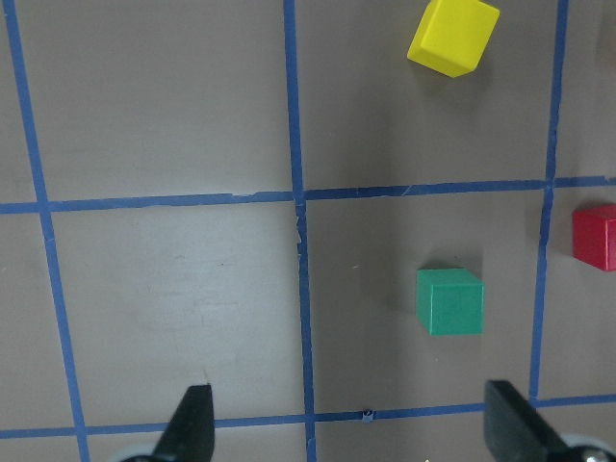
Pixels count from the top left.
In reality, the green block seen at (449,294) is 6 cm wide.
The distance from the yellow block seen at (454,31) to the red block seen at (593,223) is 22 cm.
